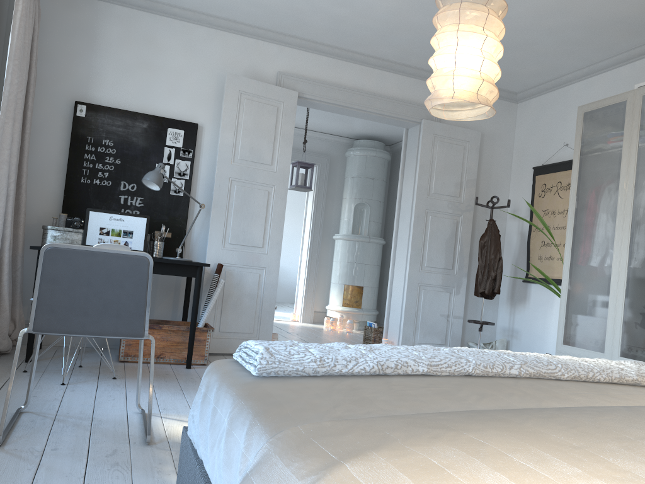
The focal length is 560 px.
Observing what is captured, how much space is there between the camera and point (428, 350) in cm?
155

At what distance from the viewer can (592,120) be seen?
6964 millimetres

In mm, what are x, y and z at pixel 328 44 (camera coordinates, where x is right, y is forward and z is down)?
(54, 5009, -1863)

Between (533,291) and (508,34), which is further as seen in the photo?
(533,291)

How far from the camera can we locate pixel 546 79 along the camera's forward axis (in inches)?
209

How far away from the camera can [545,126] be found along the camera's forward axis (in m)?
5.44

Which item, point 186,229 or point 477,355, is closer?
point 477,355

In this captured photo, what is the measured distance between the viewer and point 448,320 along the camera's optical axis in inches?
216

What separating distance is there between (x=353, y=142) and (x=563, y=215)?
3.87 m

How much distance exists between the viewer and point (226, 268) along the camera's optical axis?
467 cm

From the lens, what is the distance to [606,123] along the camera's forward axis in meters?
6.59

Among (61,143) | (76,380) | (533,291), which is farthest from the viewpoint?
(533,291)

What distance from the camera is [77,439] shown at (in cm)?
230

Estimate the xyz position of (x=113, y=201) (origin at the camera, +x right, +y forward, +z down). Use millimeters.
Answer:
(-1665, 4439, -399)

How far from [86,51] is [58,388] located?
8.94 feet

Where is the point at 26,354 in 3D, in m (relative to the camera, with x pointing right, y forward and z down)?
(-1.93, 3.64, 0.67)

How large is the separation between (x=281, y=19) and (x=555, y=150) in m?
2.79

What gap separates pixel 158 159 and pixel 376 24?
208cm

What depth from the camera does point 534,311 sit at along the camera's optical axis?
530cm

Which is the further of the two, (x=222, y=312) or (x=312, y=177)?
(x=312, y=177)

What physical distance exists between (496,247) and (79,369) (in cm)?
366

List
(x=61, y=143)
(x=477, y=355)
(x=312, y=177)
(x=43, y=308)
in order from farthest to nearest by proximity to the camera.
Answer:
1. (x=312, y=177)
2. (x=61, y=143)
3. (x=43, y=308)
4. (x=477, y=355)

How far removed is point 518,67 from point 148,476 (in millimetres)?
4631
